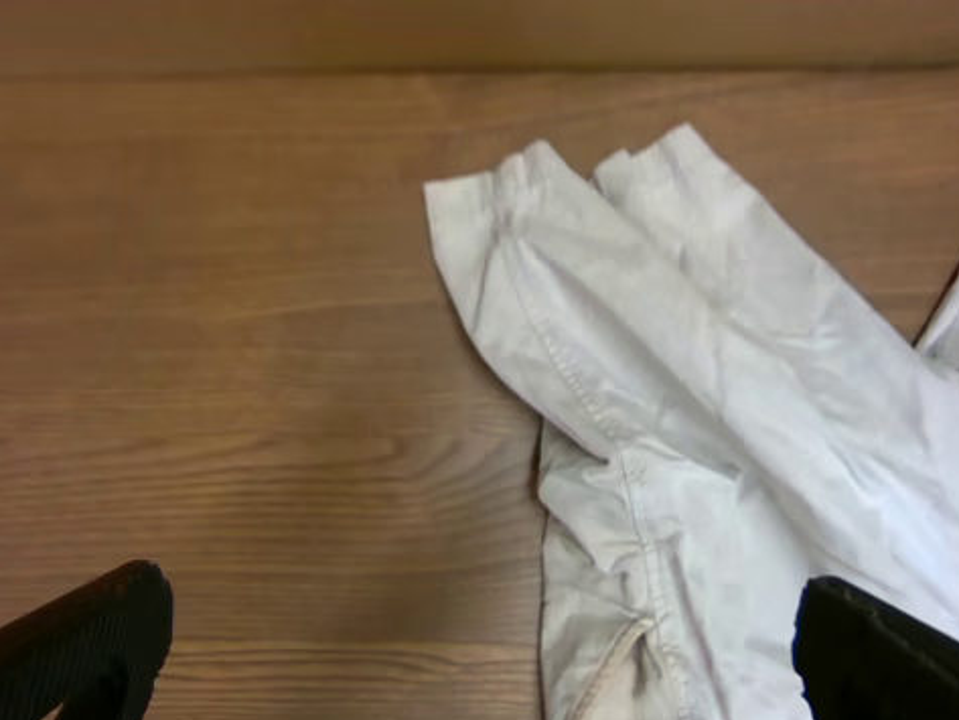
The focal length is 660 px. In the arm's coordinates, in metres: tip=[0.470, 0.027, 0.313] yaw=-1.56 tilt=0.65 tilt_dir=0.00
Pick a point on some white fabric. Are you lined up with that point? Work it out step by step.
White fabric: at (779, 453)
Where the gripper would land if lowered vertically: (480, 520)
Offset right in the image ≈ 0.174 m
Offset up in the image ≈ 0.041 m
Image right, in the arm's axes = (cos(yaw), sin(yaw)) = (cos(-1.56), sin(-1.56)) = (0.011, -1.000)
Image up, in the arm's axes = (-sin(yaw), cos(yaw)) = (1.000, 0.011)
Move = offset right * image right + offset up * image up = 0.174 * (0.011, -1.000) + 0.041 * (1.000, 0.011) = (0.043, -0.174) m
Goal = tip + move = (0.470, 0.027) + (0.043, -0.174) = (0.513, -0.147) m
Length of the move = sqrt(0.043^2 + (-0.174)^2) = 0.179 m
Lined up (within 0.02 m)? 0.179 >= 0.02, so no
